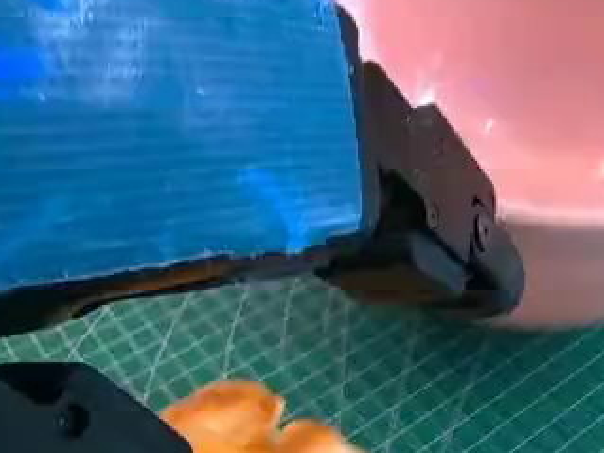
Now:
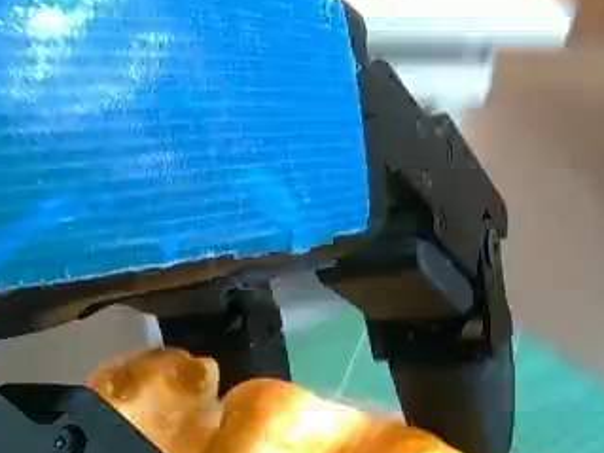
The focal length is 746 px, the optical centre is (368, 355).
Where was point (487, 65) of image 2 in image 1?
out of view
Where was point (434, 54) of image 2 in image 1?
out of view
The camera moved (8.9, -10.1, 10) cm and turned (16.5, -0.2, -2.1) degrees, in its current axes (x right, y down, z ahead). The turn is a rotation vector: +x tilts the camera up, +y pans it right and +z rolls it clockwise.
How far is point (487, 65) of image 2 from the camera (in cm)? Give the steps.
Same point in image 1: out of view, so can't triangulate
Depth ≈ 97.7 cm
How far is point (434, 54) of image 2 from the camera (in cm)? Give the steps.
Same point in image 1: out of view, so can't triangulate
Depth ≈ 94.3 cm
